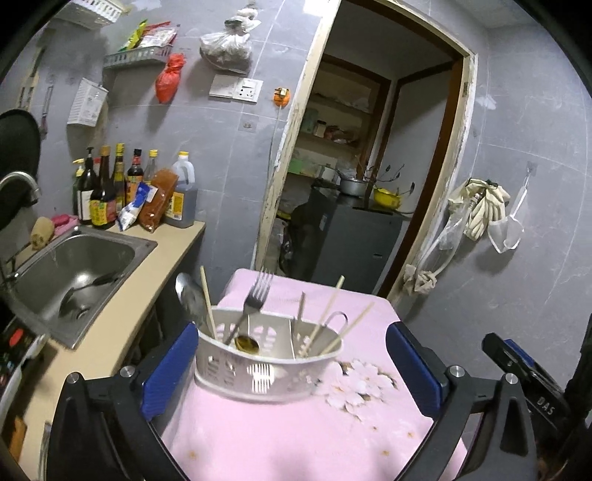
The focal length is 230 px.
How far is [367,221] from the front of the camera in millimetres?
1256

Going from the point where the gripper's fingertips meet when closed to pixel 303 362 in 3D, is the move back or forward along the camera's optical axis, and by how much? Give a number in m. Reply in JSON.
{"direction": "forward", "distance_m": 0.110}

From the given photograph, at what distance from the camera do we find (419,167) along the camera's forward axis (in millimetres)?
1211

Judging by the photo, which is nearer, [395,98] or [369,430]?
[369,430]

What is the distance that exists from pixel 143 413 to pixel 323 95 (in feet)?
7.296

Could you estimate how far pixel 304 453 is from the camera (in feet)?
0.726

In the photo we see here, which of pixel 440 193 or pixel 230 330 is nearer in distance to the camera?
pixel 230 330

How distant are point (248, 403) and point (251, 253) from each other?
0.648 m

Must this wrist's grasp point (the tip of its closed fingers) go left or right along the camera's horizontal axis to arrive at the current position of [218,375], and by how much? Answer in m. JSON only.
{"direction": "left", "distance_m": 0.094}

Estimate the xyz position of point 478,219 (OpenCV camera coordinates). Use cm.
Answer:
(72.5, -15.1, 65.9)

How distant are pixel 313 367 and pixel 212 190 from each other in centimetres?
68.7

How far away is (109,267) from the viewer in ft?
1.740

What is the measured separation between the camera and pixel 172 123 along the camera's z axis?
611mm

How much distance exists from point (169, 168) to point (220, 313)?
666 millimetres

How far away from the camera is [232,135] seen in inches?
26.23

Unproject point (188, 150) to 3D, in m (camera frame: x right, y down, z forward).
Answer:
(-0.360, -0.370, 0.667)

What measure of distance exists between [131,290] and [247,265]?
1.763 feet

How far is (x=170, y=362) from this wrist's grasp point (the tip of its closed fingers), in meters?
0.074

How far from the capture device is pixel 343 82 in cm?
161.1

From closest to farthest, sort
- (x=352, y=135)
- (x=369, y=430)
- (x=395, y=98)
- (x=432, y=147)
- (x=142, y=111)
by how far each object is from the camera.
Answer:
(x=369, y=430) < (x=142, y=111) < (x=432, y=147) < (x=395, y=98) < (x=352, y=135)

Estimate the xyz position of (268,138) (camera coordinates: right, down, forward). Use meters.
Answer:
(-0.079, -0.400, 0.691)

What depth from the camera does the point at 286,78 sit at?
59.1 centimetres

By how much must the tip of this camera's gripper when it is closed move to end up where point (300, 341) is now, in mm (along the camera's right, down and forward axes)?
(11, 83, 177)

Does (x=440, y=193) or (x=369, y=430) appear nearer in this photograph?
(x=369, y=430)

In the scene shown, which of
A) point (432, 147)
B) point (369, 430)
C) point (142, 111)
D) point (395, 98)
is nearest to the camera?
point (369, 430)

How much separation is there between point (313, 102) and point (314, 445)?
2231mm

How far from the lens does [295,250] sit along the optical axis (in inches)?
70.69
